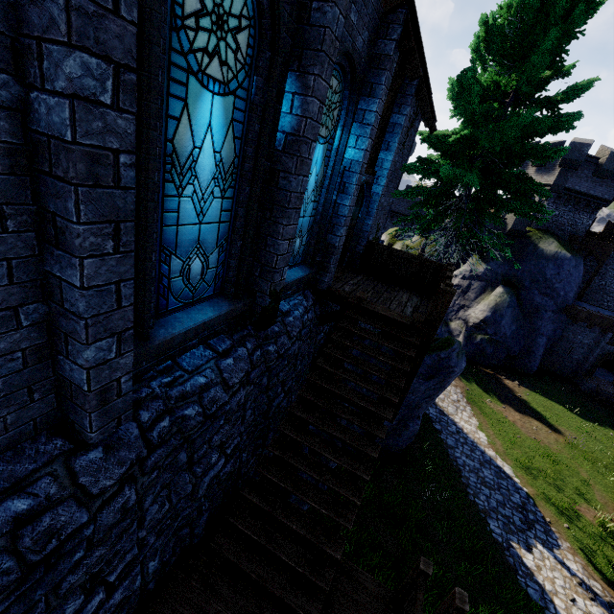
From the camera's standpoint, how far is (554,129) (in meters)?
9.60

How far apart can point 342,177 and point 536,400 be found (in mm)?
22973

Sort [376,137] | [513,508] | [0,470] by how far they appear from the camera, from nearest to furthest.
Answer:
[0,470] < [376,137] < [513,508]

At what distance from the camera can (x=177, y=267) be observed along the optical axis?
370 cm

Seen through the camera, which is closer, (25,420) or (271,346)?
(25,420)

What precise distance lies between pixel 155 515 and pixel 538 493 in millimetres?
17331

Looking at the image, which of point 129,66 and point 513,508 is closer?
point 129,66

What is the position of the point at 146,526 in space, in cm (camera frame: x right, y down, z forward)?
(-196, 268, 375)

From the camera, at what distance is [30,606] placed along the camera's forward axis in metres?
2.56

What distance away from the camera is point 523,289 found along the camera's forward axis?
25.3 m

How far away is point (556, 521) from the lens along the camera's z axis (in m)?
13.1

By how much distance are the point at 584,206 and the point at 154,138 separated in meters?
35.1

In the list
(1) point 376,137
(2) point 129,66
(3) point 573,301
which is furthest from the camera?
(3) point 573,301

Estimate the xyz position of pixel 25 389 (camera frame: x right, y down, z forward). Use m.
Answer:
(-2.36, 0.69, 2.57)

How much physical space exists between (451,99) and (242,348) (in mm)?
16182

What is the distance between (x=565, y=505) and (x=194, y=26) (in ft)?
67.3

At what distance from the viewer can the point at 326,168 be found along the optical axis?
21.2 feet

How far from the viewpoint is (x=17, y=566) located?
2404 mm

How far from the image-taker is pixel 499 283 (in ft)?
84.3

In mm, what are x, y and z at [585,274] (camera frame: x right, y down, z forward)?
(26454, -3051, 29141)

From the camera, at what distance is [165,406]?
12.5 ft

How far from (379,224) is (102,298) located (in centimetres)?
1258

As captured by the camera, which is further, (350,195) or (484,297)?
(484,297)
